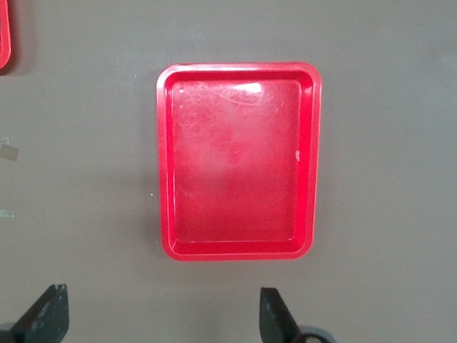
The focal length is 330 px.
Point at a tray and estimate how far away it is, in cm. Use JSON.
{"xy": [238, 123], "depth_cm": 55.5}
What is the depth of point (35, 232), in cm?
59.4
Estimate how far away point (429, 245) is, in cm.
59.6
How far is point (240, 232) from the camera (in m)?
0.59
